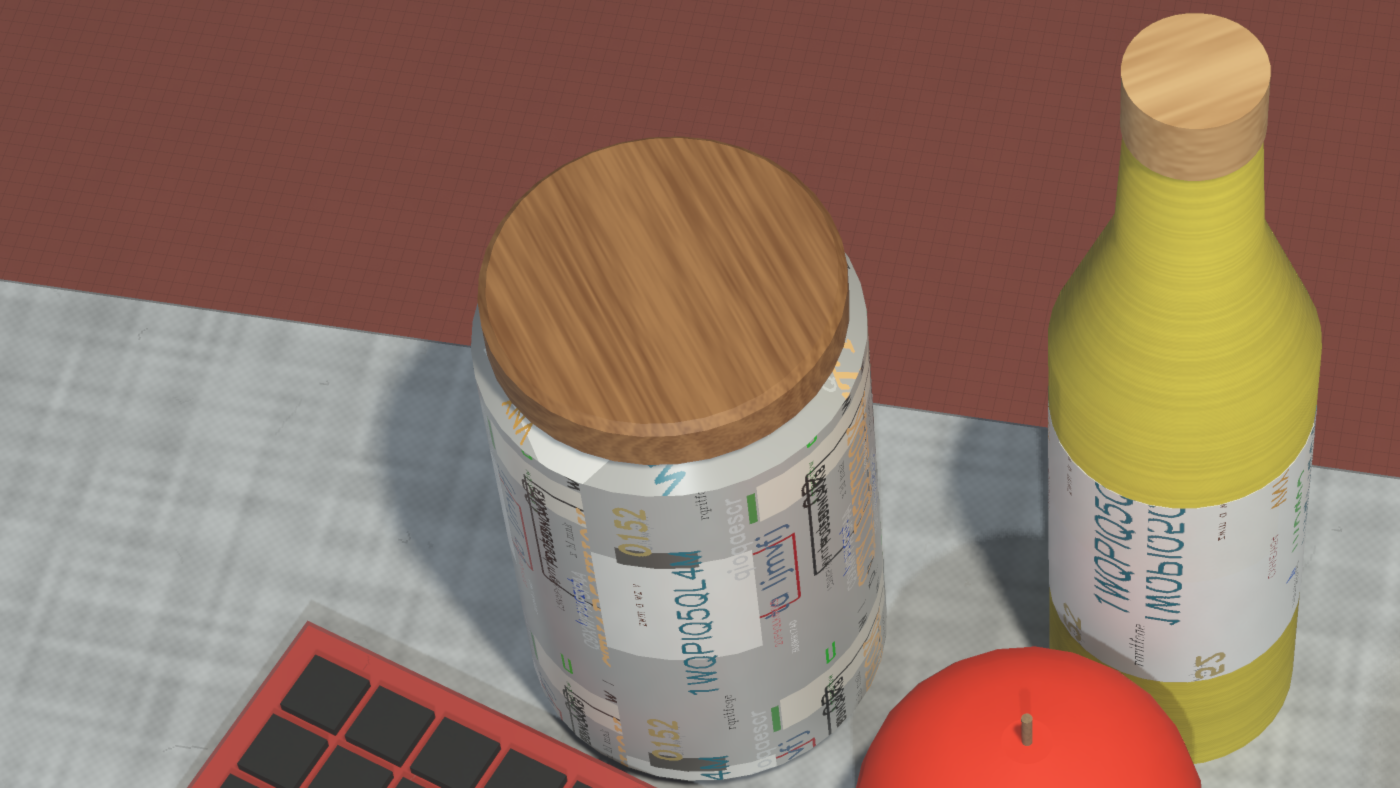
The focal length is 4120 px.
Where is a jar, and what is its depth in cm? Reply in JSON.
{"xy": [685, 454], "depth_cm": 89.4}
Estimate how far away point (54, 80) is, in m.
2.25
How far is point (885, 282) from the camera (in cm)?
212.8
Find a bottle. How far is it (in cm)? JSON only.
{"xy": [1185, 402], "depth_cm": 88.3}
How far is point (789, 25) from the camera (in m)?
2.23
